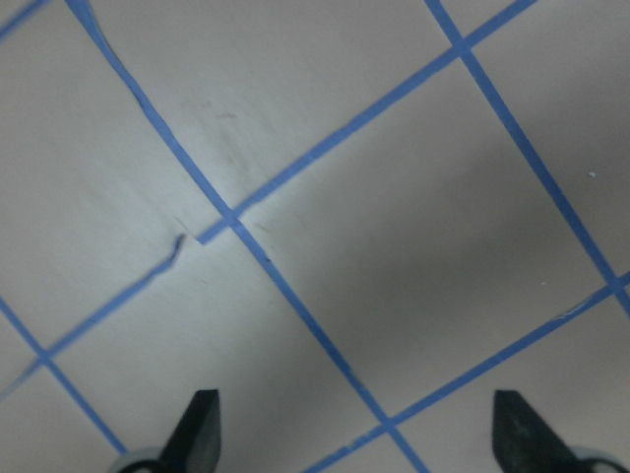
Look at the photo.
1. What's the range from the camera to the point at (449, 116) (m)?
0.389 m or so.
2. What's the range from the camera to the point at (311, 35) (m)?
0.388 m or so.
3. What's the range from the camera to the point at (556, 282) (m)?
0.403 m or so.
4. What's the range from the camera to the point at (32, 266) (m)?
0.445 m or so.
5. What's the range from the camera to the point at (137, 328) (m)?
0.446 m or so.
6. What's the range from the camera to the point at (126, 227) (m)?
0.430 m or so.
